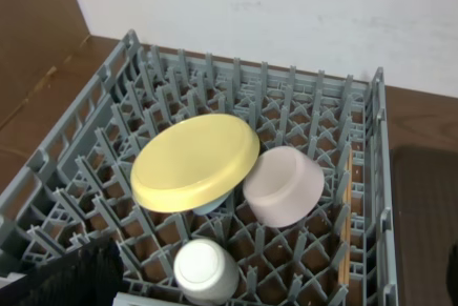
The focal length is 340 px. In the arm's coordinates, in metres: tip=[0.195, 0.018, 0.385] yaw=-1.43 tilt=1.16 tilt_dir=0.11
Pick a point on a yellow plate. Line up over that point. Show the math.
Yellow plate: pixel (194, 162)
Going straight down, the gripper lands: below the picture
Offset right in the picture ≈ -0.088 m
Offset up in the picture ≈ 0.223 m
Picture right, in the arm's axes = (cos(yaw), sin(yaw)) = (cos(-1.43), sin(-1.43)) = (0.140, -0.990)
Picture up, in the arm's axes = (-sin(yaw), cos(yaw)) = (0.990, 0.140)
Move = offset right × picture right + offset up × picture up = -0.088 × (0.140, -0.990) + 0.223 × (0.990, 0.140) = (0.208, 0.118) m
Target = tip + move = (0.195, 0.018) + (0.208, 0.118) = (0.403, 0.136) m
Distance to move = √(0.208² + 0.118²) = 0.239 m
Lined up already (within 0.02 m)? 0.239 ≥ 0.02, so no
